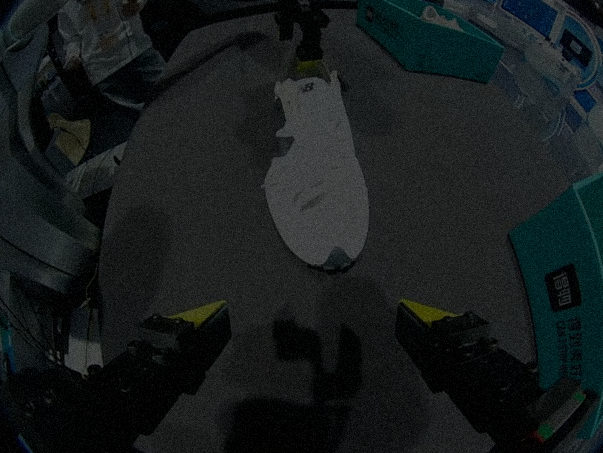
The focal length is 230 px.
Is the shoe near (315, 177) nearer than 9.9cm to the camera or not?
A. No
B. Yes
A.

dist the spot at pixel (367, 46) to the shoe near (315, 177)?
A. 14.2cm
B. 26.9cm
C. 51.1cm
C.

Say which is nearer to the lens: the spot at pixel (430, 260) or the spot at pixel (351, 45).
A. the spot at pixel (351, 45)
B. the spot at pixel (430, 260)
B.

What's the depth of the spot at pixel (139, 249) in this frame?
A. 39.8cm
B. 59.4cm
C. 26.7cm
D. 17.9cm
C.

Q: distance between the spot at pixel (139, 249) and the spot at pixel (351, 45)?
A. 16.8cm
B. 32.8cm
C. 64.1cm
C.

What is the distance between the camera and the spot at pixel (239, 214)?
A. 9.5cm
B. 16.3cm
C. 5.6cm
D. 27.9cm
D.

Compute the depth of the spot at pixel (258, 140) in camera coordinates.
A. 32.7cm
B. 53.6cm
A.

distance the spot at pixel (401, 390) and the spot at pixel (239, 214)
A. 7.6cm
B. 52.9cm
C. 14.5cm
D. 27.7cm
D.

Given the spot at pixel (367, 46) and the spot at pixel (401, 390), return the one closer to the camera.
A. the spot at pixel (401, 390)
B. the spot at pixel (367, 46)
A.

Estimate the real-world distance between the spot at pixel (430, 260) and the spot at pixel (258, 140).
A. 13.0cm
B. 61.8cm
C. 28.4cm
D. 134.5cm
C.

